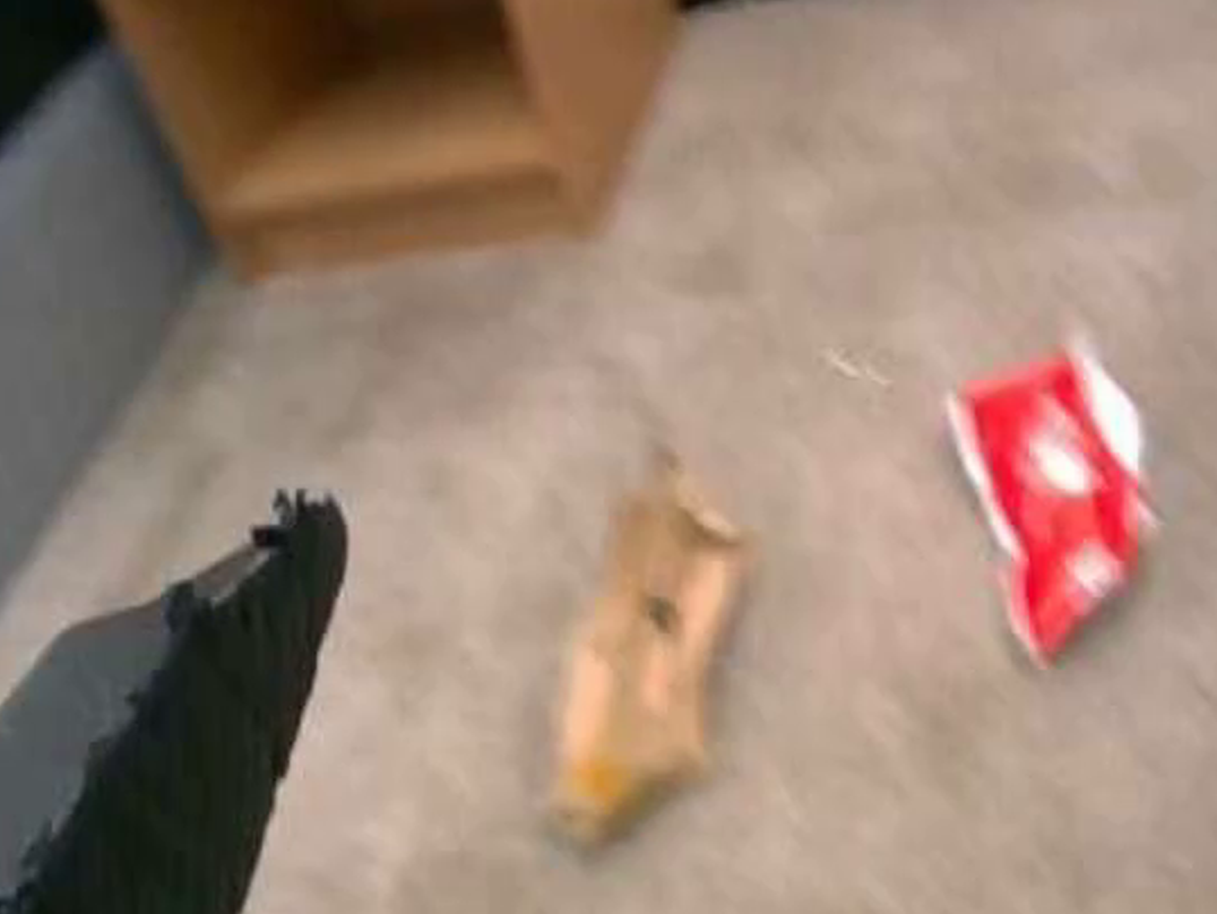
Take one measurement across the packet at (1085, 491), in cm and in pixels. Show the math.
Actual span: about 9.3 cm
Edge pixels: (988, 522), (1143, 473)
Span in pixels = sqrt((1143 - 988)^2 + (522 - 473)^2) = 163 px
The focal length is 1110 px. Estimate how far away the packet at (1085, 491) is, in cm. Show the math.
Distance = focal length * actual span / span in pixels = 1110 * 9.3 / 163 = 63.3 cm
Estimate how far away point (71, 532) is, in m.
0.939
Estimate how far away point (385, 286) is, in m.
1.036
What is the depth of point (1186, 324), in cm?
71.4
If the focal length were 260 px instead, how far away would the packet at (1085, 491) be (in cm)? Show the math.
Distance = focal length * actual span / span in pixels = 260 * 9.3 / 163 = 14.8 cm
